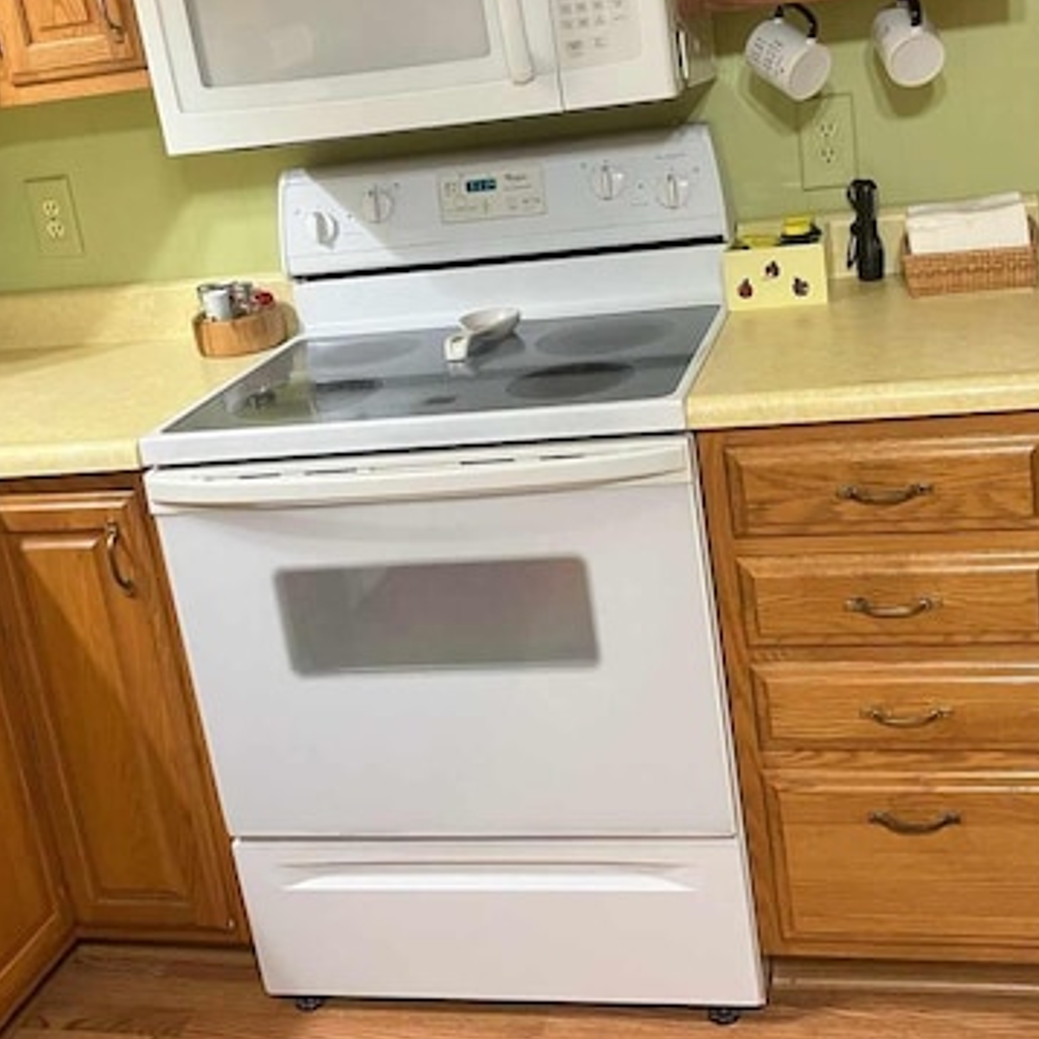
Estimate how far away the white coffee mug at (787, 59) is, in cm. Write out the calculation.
Opposite edges: (794, 3), (794, 102)
Actual size ~ 14.3 cm
Size in pixels = 102 - 3 = 99 px
Focal length ~ 1550 px
Distance from the camera = focal length * actual size / size in pixels = 1550 * 14.3 / 99 = 223.9 cm
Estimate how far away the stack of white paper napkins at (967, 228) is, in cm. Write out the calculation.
Opposite edges: (905, 230), (1031, 219)
Actual size ~ 18.3 cm
Size in pixels = sqrt((1031 - 905)**2 + (230 - 219)**2) = 126 px
Distance from the camera = focal length * actual size / size in pixels = 1550 * 18.3 / 126 = 225.1 cm
